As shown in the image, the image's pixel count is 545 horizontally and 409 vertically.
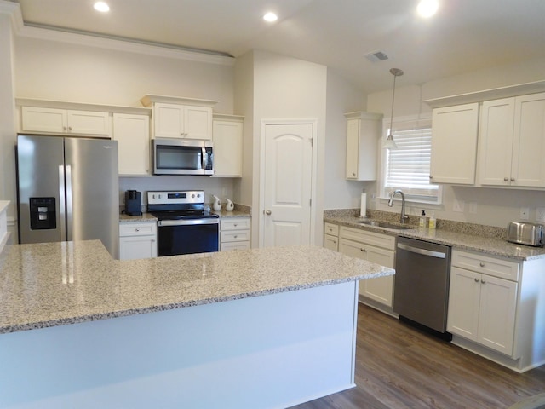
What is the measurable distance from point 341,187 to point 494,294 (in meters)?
2.15

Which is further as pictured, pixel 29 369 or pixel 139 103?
pixel 139 103

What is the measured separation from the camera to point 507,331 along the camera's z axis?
288 centimetres

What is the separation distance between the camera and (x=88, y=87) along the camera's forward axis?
4.46 m

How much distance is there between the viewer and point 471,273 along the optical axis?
123 inches

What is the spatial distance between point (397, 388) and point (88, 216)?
313 centimetres

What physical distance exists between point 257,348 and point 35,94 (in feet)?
12.6

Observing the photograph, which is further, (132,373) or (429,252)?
(429,252)

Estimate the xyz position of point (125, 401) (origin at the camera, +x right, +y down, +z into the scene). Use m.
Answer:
(-0.68, 0.91, 1.78)

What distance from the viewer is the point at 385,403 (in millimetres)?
2475

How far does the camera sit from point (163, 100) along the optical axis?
4383 millimetres

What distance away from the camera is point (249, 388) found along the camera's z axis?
83.4 inches

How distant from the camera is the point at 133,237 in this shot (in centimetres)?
418

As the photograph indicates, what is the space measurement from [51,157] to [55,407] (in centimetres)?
263

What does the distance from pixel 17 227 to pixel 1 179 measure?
1.51 feet

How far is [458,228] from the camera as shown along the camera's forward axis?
3.80m

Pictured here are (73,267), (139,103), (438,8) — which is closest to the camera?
(73,267)

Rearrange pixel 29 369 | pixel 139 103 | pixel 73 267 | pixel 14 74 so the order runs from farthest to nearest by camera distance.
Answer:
pixel 139 103 → pixel 14 74 → pixel 73 267 → pixel 29 369

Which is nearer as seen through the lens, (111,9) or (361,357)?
(361,357)

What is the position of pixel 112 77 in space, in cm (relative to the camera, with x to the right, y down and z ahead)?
(-189, -150, 458)

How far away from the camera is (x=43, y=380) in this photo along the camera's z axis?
1.61 meters

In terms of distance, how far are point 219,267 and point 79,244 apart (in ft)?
3.84

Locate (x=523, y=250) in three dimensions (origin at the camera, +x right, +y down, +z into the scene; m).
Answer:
(1.88, 0.35, 2.90)
